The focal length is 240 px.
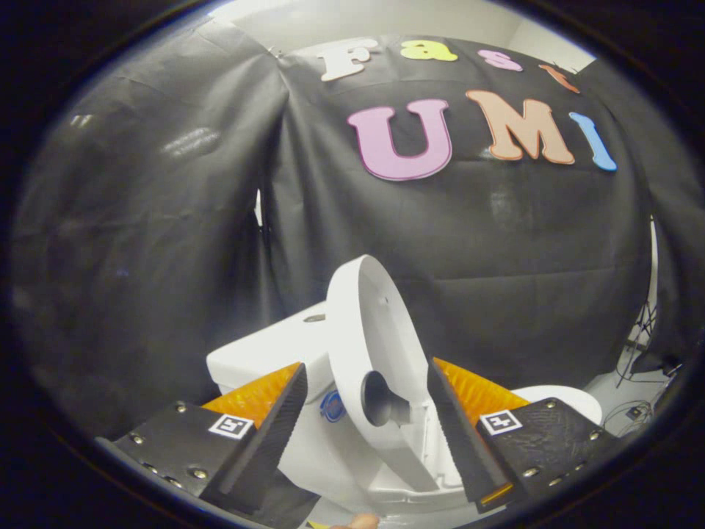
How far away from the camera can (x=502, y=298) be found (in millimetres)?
576

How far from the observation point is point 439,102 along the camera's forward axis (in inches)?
22.22

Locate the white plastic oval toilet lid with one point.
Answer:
(374, 345)

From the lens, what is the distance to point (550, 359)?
20.63 inches

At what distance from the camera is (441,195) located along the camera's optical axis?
618mm

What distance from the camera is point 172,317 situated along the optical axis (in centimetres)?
42.4

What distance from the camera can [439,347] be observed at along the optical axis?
0.648 meters

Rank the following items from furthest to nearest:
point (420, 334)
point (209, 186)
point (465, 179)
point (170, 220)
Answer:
point (420, 334) > point (465, 179) > point (209, 186) > point (170, 220)

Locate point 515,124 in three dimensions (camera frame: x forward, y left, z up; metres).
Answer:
(0.498, -0.500, 0.521)

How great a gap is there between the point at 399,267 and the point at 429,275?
0.089 metres

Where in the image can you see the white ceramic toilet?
(334, 449)

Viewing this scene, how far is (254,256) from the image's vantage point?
616 millimetres

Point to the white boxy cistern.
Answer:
[268,353]

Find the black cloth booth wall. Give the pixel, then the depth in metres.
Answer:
(518, 242), 0.556 metres

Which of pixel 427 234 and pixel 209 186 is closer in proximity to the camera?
pixel 209 186

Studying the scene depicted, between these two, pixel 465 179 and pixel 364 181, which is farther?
pixel 364 181

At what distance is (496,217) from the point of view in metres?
0.573

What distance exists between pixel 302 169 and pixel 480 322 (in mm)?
753

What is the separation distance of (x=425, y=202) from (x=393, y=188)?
10.3cm

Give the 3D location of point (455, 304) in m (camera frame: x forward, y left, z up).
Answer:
(0.624, -0.289, -0.128)

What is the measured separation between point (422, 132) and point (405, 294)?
0.569 meters
